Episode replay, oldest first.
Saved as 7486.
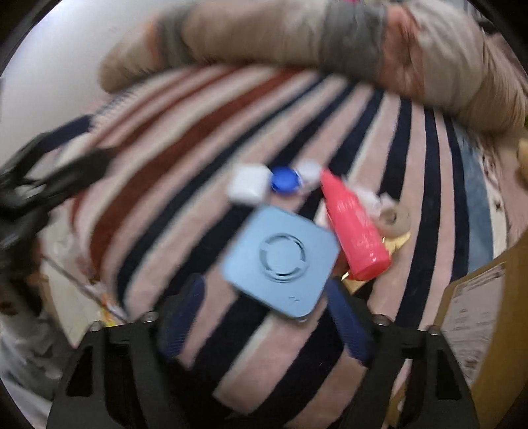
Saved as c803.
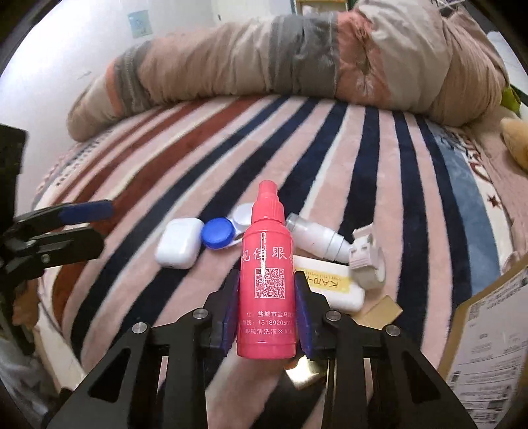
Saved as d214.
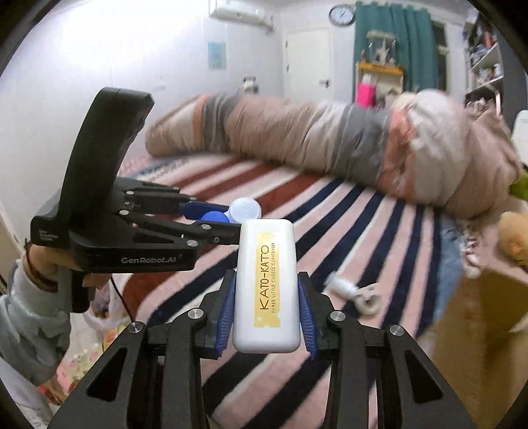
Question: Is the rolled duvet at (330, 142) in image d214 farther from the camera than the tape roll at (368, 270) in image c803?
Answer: Yes

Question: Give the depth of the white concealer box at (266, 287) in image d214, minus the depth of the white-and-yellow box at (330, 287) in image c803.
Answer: -1.1 inches

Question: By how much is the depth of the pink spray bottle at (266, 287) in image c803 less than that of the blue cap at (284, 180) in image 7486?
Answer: 4.6 inches

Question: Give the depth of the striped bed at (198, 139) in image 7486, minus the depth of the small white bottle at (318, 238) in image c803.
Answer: 5.1 inches

